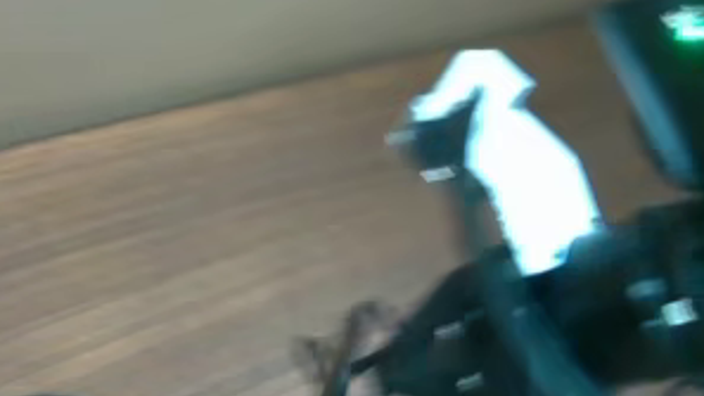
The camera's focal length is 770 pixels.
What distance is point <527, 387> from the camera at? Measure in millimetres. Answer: 247 millimetres
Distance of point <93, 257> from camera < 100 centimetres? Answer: yes
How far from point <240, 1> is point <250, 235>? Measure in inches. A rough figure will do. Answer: 7 inches
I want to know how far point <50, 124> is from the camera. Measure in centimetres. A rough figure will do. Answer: 55 centimetres
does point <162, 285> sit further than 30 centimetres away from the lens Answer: yes
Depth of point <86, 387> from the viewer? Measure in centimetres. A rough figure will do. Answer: 44 centimetres
